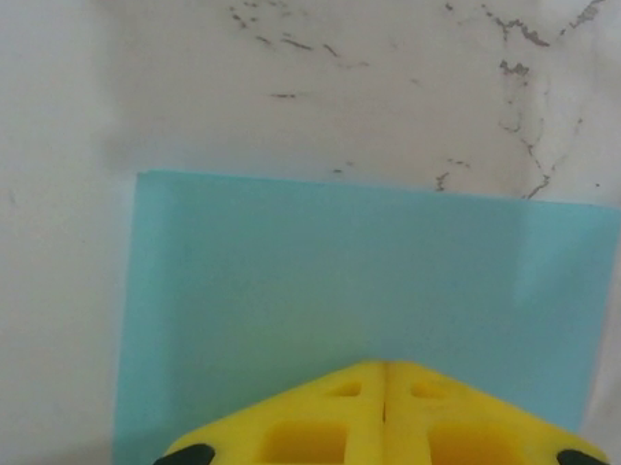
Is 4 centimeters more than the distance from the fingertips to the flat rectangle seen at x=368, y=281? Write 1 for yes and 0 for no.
1
